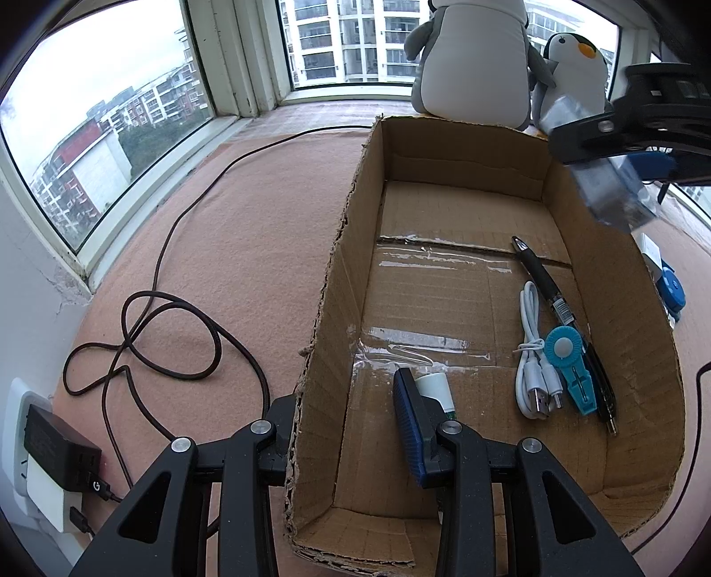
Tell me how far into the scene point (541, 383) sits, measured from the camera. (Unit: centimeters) 10.5
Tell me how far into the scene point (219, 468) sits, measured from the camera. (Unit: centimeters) 6.2
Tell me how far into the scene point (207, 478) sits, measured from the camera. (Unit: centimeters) 6.1
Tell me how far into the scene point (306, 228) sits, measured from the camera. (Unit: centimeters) 20.4
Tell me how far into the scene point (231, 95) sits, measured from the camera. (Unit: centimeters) 35.0
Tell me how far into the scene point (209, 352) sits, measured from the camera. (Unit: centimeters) 15.2
